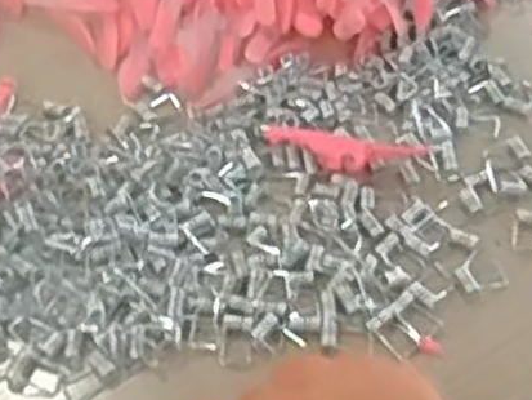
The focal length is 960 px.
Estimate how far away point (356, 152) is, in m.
0.470
